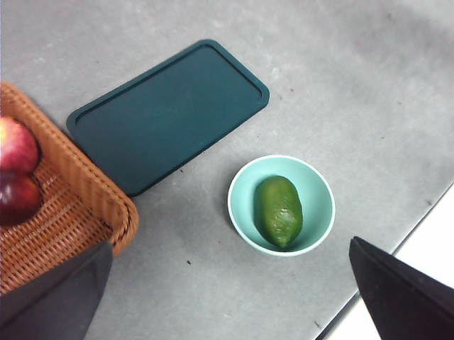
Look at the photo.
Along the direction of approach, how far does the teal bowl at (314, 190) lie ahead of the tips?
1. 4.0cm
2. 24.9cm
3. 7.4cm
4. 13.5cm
2
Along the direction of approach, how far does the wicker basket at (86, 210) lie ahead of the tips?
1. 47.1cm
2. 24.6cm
2
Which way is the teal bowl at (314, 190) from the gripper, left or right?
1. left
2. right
2
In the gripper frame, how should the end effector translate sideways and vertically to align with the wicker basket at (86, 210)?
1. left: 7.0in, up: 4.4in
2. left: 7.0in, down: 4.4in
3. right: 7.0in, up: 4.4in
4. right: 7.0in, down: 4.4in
2
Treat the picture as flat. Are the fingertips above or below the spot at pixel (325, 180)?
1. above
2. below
2
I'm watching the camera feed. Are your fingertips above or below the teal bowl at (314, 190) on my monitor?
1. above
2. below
2
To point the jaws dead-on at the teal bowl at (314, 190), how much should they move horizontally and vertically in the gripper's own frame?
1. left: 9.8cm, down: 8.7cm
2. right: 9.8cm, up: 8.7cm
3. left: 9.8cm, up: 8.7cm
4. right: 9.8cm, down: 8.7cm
4
